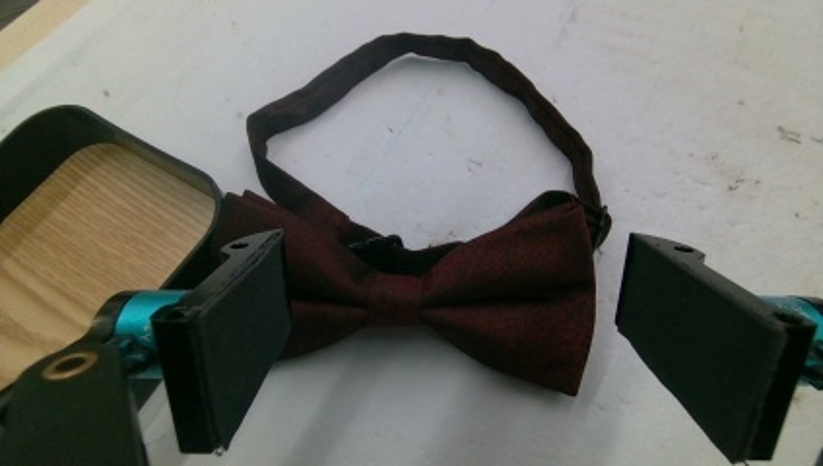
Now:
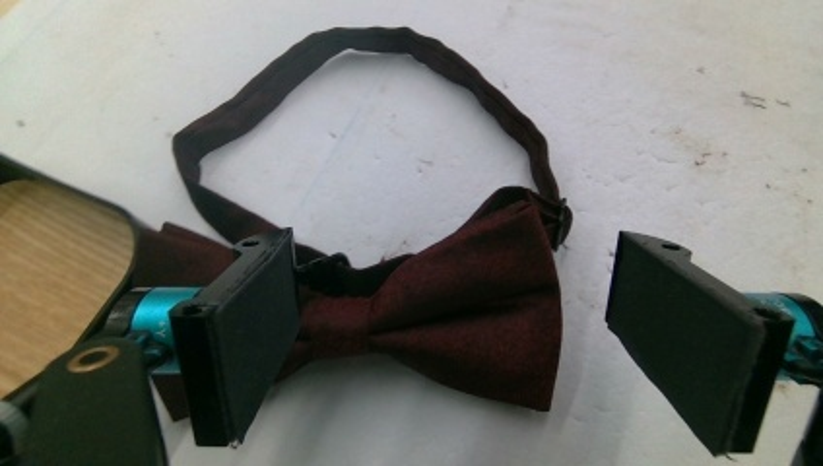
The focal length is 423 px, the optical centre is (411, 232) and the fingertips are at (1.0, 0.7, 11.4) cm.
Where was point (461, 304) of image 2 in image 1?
[506, 289]
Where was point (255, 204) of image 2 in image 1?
[315, 185]
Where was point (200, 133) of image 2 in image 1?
[271, 116]
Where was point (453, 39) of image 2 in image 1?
[510, 53]
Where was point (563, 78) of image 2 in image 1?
[610, 98]
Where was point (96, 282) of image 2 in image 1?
[169, 240]
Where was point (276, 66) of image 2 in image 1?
[344, 63]
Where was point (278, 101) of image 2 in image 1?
[342, 94]
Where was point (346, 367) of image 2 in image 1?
[396, 336]
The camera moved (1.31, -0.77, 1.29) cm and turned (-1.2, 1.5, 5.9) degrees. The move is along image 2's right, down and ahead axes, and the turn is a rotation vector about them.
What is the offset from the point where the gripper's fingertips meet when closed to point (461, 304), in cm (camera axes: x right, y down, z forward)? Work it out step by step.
In image 1: (506, 289)
Lens distortion: small
With the camera's turn undone = (506, 289) rotated by (1.2, -1.5, -5.9) degrees = (499, 270)
Parallax in x = 499 - 461 = 38 px
Pixels from centre = 499 - 411 = 88 px
Depth = (focal length × move right - pixels from centre × move ahead) / parallax = (423 × 1.31 - 88 × 1.29) / 38 = (554.13 - 113.52) / 38 = 440.61 / 38 = 11.6 cm
Right of the camera = (x - centre x) × depth / focal length = (461 - 411) × 11.6 / 423 = 1.4 cm
Down from the camera = (y - centre y) × depth / focal length = (304 - 232) × 11.6 / 423 = 2.0 cm
Offset = (right, down, depth) - fingertips = (1.4, 2.0, 11.6) - (1.0, 0.7, 11.4) = (0.4, 1.3, 0.2) cm
Between the fingers? maybe
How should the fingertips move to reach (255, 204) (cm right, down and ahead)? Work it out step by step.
In image 1: (315, 185)
Lens distortion: small
With the camera's turn undone = (315, 185) rotated by (1.2, -1.5, -5.9) degrees = (298, 186)
Parallax in x = 298 - 255 = 43 px
Pixels from centre = 298 - 411 = -113 px
Depth = (focal length × move right - pixels from centre × move ahead) / parallax = (423 × 1.31 - (-113) × 1.29) / 43 = (554.13 - (-145.77)) / 43 = 699.9 / 43 = 16.3 cm
Right of the camera = (x - centre x) × depth / focal length = (255 - 411) × 16.3 / 423 = -6.0 cm
Down from the camera = (y - centre y) × depth / focal length = (204 - 232) × 16.3 / 423 = -1.1 cm
Offset = (right, down, depth) - fingertips = (-6.0, -1.1, 16.3) - (1.0, 0.7, 11.4) = (-7.0, -1.8, 4.9) cm
Between the fingers? no
